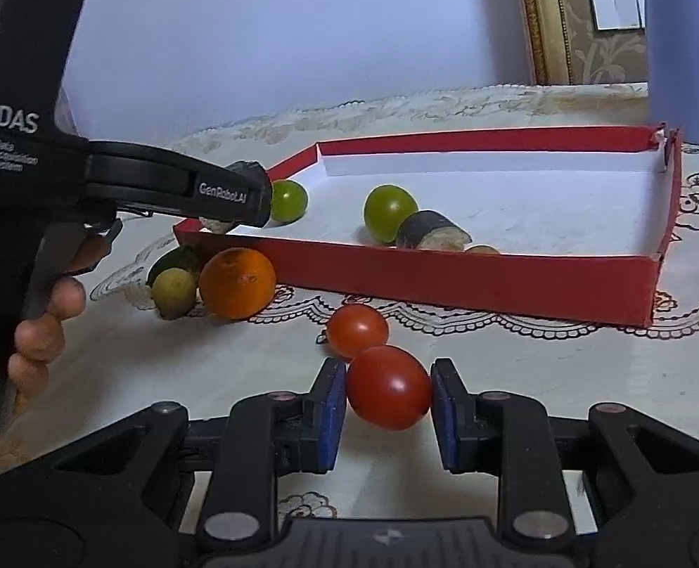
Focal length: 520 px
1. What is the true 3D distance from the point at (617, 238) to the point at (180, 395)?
9.9 inches
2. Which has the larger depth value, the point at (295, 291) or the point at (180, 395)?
the point at (295, 291)
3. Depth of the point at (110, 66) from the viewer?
47.8 inches
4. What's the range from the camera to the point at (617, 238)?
10.7 inches
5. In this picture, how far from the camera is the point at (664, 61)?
14.7 inches
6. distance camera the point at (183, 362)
10.9 inches
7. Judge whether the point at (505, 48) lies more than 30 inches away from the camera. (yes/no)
yes
